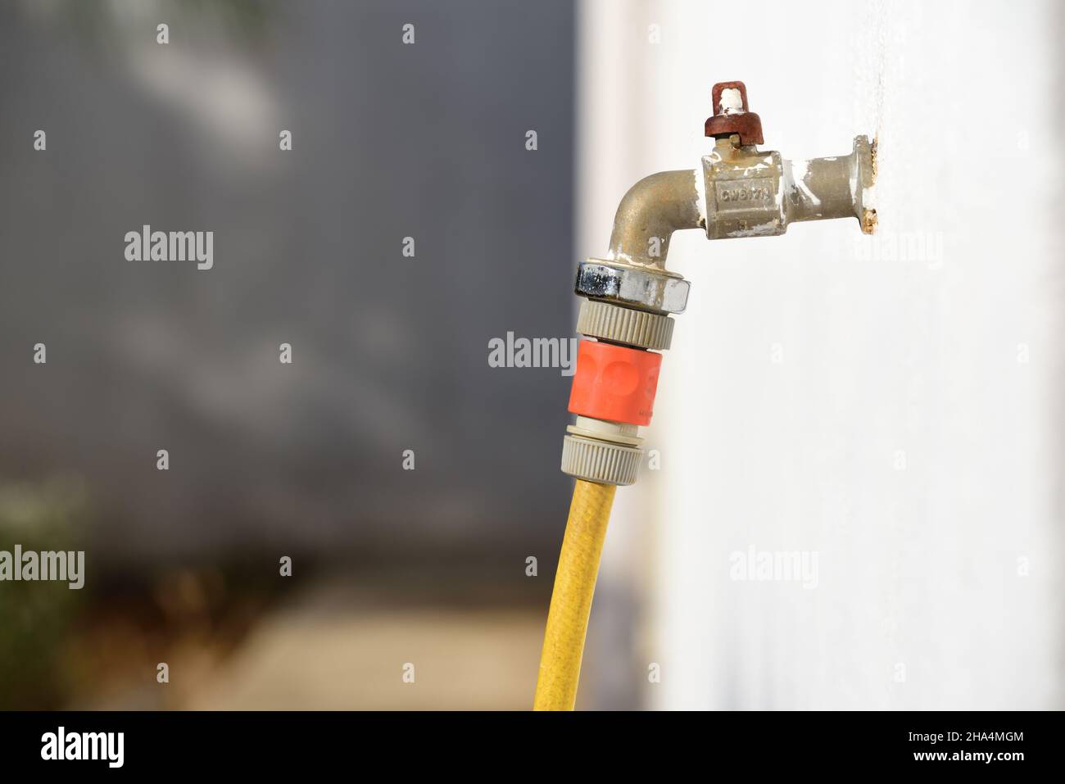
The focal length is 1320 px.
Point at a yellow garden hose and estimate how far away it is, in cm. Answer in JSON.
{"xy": [573, 596], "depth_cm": 52.7}
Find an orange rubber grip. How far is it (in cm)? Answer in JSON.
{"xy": [614, 382], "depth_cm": 52.6}
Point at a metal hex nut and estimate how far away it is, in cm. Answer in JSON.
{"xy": [632, 287], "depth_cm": 53.6}
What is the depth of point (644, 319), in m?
0.534
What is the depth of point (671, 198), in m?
0.560
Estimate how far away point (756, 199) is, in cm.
55.0
